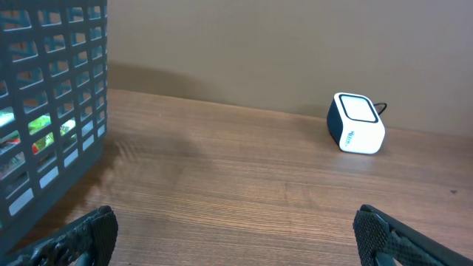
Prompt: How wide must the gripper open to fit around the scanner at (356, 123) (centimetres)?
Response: 12

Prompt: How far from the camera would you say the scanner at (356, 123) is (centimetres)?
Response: 48

